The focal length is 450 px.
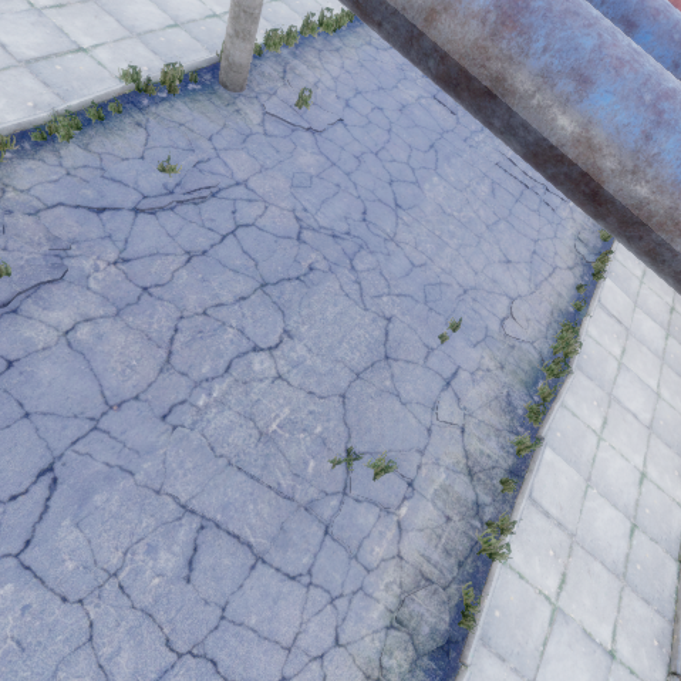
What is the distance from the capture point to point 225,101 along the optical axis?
26.9 feet

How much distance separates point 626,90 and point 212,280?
231 inches

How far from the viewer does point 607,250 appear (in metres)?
9.95

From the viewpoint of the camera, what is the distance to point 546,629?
6.15 m

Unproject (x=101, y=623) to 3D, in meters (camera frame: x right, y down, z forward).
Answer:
(-2.21, 2.63, 4.78)

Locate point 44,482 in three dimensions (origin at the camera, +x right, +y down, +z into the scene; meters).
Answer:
(-2.96, 1.40, 5.08)

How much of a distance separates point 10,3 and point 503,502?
36.2 ft

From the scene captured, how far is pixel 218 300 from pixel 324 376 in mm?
1828

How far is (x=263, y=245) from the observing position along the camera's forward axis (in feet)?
23.5

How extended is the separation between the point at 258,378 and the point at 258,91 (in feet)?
19.2

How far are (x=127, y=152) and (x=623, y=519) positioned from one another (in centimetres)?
978

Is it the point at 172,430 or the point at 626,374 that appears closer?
the point at 172,430

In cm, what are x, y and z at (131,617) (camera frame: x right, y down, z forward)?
(-198, 264, 486)

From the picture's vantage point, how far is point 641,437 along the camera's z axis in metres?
8.25

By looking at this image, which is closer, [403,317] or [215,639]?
[215,639]

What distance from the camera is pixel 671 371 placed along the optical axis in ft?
30.9

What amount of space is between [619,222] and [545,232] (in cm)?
922

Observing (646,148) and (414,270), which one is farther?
(414,270)

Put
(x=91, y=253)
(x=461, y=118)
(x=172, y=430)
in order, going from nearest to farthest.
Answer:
(x=172, y=430) < (x=91, y=253) < (x=461, y=118)

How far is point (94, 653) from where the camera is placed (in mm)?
4682

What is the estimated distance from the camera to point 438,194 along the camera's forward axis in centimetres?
921

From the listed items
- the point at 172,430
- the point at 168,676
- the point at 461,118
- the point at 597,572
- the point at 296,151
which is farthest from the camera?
the point at 461,118

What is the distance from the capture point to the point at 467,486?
6623 mm
